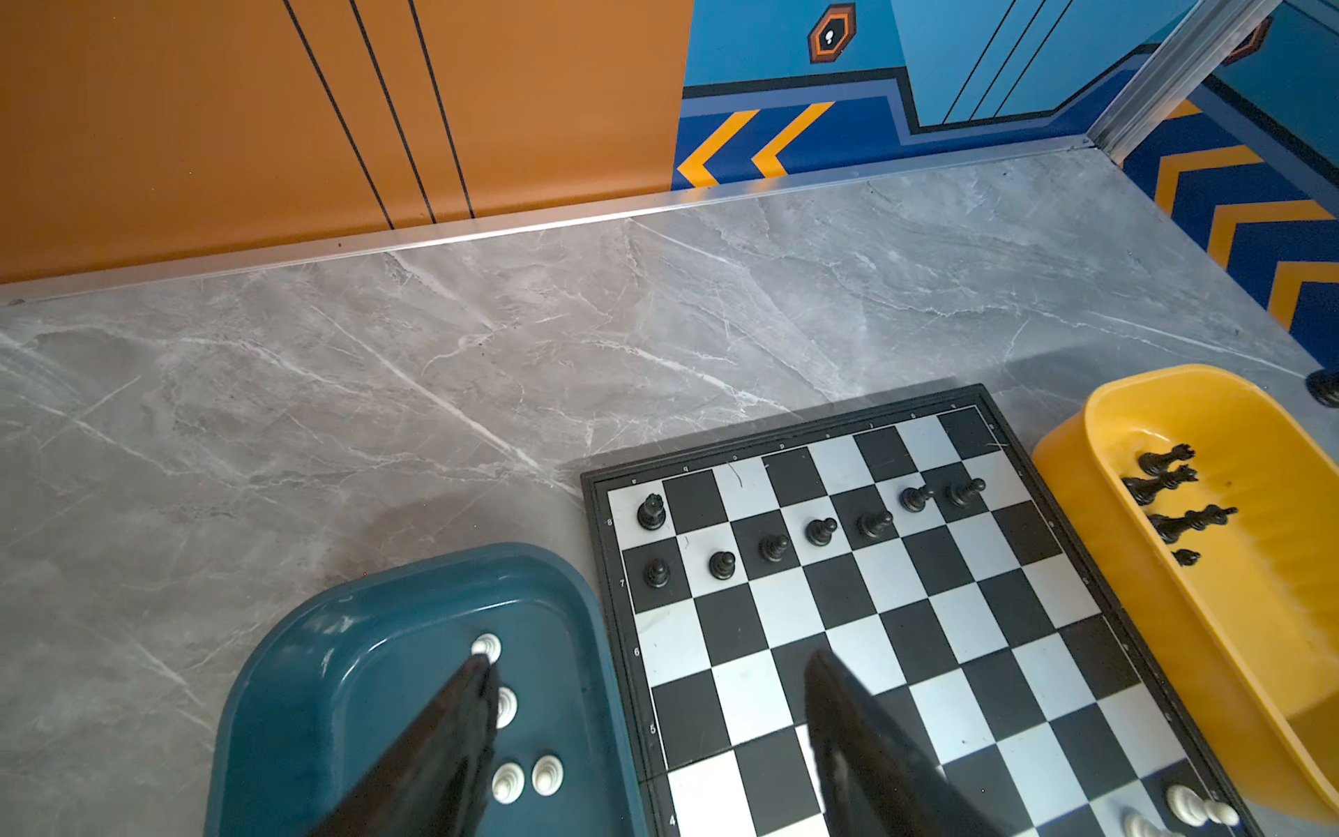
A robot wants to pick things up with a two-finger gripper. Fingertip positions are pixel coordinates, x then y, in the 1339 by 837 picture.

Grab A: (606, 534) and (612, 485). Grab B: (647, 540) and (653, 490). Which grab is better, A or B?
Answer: B

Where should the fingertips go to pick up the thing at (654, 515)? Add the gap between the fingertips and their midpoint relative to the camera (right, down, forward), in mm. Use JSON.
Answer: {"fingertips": [[638, 541], [665, 491]], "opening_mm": 33, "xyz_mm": [-1, 61, 291]}

